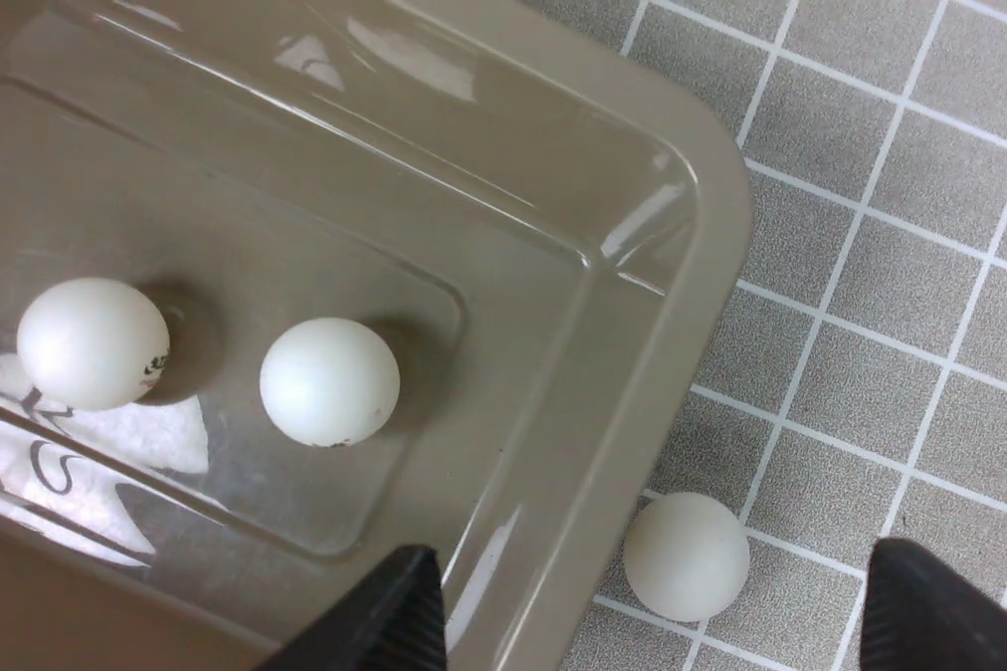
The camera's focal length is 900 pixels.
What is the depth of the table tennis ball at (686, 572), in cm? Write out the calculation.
True size: about 3.9 cm
Endpoints: (686, 493), (686, 621)
Size in pixels = 621 - 493 = 128 px
Depth = focal length * true size / size in pixels = 900 * 3.9 / 128 = 27.4 cm
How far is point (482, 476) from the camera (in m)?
0.305
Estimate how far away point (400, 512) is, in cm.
30.6
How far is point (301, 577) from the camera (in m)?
0.307
